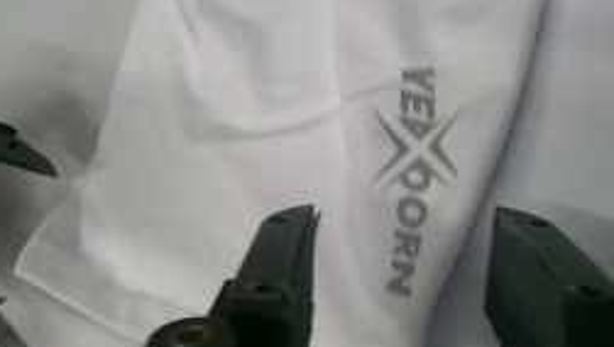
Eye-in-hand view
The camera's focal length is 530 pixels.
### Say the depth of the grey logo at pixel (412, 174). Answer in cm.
~14.4 cm

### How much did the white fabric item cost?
I can't tell its price from the photo.

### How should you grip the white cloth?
Pinch a fold gently, without snagging it.

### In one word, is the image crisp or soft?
Soft

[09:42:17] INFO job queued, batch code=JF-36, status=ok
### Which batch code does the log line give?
Batch code JF-36

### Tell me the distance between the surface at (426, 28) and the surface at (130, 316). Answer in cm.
~14.3 cm

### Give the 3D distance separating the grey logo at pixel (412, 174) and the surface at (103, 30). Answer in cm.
~21.4 cm

